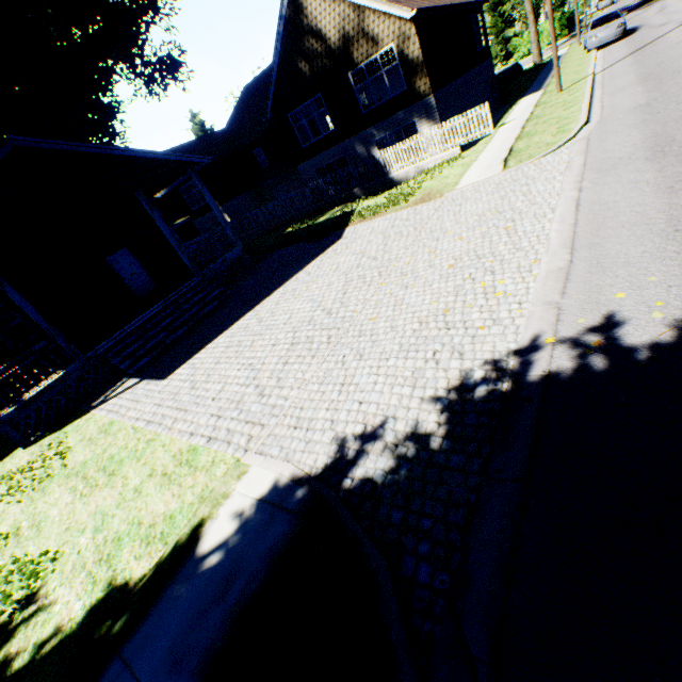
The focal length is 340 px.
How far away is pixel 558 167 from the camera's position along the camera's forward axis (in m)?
8.47

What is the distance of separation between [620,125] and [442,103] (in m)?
12.3

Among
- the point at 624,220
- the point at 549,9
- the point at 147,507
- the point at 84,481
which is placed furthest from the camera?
the point at 549,9

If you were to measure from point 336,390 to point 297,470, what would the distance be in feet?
4.64

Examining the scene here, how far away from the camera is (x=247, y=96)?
32.1m

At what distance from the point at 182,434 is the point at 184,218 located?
4757cm

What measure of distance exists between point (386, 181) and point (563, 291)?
54.8 ft

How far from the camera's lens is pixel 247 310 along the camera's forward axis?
10641mm

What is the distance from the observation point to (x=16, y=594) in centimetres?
482

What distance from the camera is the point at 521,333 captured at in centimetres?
444

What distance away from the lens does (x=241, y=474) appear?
457cm

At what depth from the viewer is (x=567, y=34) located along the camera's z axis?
142ft

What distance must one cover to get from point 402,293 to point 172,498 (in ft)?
17.2

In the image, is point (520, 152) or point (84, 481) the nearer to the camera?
point (84, 481)

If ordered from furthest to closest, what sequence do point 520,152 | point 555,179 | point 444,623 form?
point 520,152, point 555,179, point 444,623

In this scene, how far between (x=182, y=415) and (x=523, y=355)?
6245 millimetres

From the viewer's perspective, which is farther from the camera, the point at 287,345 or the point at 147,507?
the point at 287,345

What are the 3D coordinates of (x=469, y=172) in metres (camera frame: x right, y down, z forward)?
(4.40, -5.79, 11.70)

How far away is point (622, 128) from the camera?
8.76m

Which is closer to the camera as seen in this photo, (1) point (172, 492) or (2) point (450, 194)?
(1) point (172, 492)

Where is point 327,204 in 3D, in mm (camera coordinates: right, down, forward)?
(-859, -8828, 21984)

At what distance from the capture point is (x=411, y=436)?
12.7 feet

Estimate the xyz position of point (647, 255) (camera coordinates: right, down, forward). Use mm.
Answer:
(4106, -1150, 4570)
